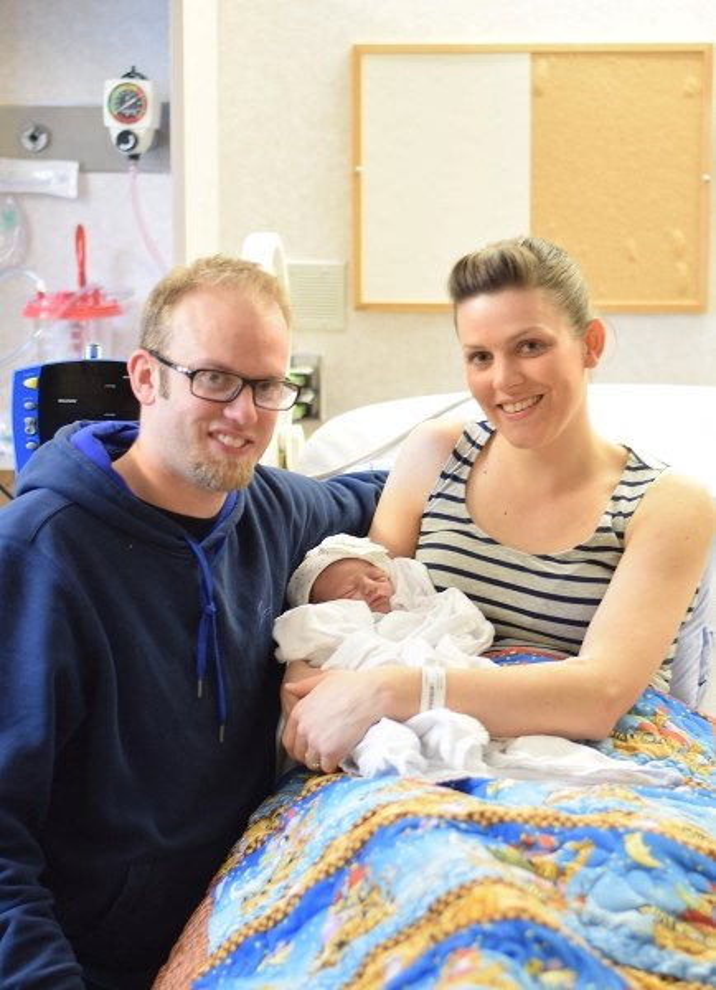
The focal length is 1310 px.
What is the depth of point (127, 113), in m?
3.061
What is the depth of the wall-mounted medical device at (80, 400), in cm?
214.8
